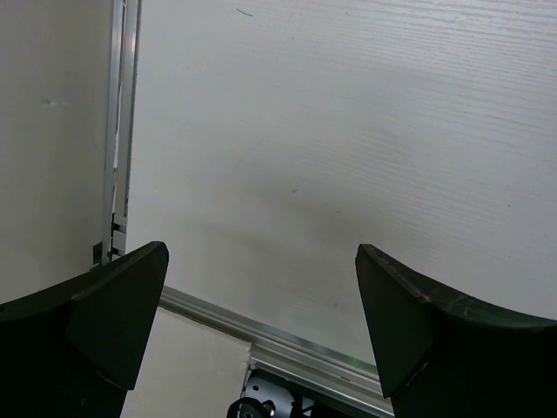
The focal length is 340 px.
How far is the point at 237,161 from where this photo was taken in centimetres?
28.3

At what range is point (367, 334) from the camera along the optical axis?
0.963 feet

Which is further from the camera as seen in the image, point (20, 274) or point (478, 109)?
point (20, 274)

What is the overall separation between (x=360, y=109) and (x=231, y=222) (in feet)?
0.465

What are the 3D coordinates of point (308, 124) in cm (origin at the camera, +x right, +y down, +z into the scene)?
(2.8, -6.6, 25.7)

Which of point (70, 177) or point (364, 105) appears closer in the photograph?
point (364, 105)

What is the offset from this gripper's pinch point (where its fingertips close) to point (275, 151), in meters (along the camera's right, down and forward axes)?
(0.008, -0.065, 0.121)

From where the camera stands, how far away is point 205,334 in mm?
341

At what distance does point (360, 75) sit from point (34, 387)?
0.785 ft

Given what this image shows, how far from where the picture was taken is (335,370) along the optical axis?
31.9cm

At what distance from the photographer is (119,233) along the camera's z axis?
0.364 meters

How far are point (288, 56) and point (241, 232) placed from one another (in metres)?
0.147

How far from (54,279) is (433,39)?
406 millimetres

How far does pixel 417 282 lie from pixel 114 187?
32.9 cm

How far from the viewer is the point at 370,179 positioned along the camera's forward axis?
0.255 metres

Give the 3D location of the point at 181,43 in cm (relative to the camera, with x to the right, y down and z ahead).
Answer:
(-7.1, -13.3, 26.8)

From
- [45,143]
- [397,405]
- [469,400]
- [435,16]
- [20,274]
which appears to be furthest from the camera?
[20,274]

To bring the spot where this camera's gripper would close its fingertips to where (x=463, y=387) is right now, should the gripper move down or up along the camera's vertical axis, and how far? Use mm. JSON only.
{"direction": "down", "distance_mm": 17}

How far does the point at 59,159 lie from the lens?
314 mm

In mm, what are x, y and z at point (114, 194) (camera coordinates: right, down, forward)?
(-163, -18, 353)

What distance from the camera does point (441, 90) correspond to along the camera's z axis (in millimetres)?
224

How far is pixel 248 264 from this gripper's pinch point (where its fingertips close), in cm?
16.3

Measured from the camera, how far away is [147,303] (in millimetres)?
130

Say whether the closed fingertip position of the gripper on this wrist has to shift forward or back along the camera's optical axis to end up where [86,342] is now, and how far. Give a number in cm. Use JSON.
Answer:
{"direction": "back", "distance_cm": 6.0}

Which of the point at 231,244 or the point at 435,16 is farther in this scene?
the point at 231,244

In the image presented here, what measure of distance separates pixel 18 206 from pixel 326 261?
0.269m

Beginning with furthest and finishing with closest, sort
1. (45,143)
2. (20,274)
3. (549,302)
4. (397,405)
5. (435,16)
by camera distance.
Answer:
(20,274)
(45,143)
(549,302)
(435,16)
(397,405)
